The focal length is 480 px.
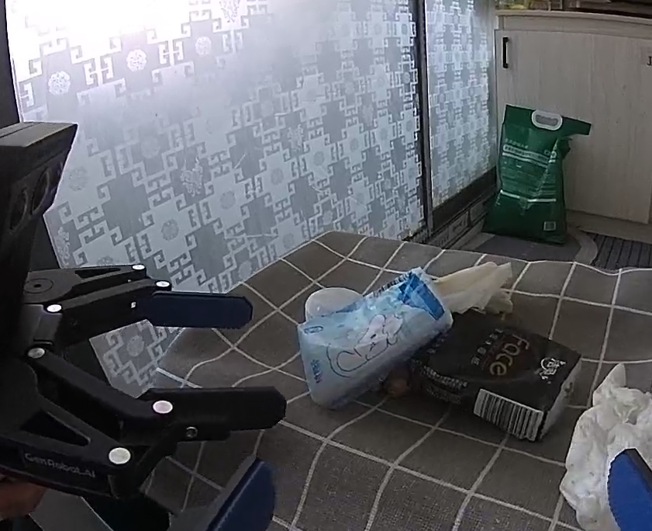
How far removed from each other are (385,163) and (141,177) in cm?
59.8

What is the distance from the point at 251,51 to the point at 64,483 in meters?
0.69

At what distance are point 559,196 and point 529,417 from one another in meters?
1.32

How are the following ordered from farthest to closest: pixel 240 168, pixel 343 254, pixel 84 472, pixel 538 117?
1. pixel 538 117
2. pixel 240 168
3. pixel 343 254
4. pixel 84 472

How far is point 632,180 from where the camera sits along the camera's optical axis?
123.5 centimetres

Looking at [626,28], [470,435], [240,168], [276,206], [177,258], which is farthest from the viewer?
[626,28]

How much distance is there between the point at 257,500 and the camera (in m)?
0.10

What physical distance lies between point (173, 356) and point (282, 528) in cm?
12.7

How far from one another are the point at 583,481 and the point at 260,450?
137mm

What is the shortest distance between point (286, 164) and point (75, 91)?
399mm

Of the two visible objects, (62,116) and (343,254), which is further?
(62,116)

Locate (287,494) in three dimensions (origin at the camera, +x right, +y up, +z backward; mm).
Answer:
(-20, -94, -184)

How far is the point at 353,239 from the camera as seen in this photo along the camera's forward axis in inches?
14.89

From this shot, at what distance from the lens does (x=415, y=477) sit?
164 millimetres

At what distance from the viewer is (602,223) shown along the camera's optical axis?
1353mm

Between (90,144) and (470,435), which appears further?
(90,144)

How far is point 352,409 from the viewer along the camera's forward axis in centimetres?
22.1

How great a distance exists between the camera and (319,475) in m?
0.18

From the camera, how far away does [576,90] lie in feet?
4.06

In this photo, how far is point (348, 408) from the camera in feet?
0.72

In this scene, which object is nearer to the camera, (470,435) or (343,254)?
(470,435)

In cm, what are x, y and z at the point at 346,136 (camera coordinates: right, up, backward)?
(3.3, 25.3, -91.4)

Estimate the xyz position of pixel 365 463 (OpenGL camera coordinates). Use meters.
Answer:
(0.013, -0.077, -0.175)
